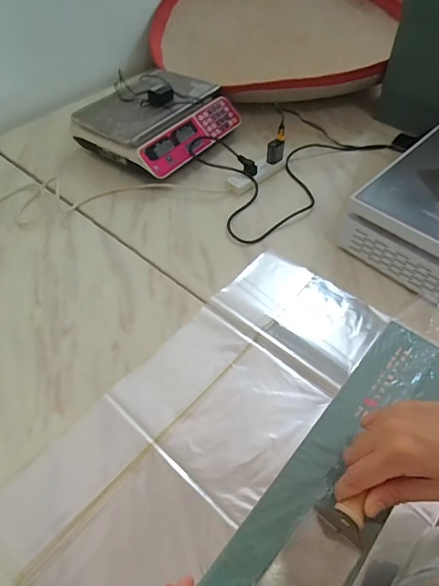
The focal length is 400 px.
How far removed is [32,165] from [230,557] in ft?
3.37

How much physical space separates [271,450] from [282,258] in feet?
1.24

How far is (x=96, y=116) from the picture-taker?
995mm

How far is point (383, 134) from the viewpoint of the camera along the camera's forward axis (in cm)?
111.2

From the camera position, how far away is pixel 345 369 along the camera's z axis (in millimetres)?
680

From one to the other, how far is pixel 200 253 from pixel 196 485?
450 mm

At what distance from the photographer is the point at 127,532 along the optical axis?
0.55 metres

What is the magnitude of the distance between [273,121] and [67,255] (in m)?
0.70

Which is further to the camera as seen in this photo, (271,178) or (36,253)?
(271,178)

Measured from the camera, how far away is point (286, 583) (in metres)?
0.32

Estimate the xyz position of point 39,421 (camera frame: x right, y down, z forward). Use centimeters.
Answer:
(-28.9, 20.6, 64.0)

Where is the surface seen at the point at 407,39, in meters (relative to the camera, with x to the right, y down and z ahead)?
(0.469, -0.633, 0.998)

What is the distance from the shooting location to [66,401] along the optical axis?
0.66 metres

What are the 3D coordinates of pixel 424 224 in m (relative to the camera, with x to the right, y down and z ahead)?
(0.362, -0.121, 0.707)

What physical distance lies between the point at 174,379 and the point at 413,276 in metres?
0.48

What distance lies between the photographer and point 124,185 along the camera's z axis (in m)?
0.99

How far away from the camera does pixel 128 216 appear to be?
36.68 inches

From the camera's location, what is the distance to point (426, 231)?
696mm

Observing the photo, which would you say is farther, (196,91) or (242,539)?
(196,91)

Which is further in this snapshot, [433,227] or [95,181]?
[95,181]

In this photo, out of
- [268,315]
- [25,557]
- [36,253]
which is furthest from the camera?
[36,253]

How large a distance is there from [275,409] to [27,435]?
0.39 metres

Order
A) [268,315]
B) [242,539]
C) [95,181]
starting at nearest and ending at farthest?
[242,539], [268,315], [95,181]
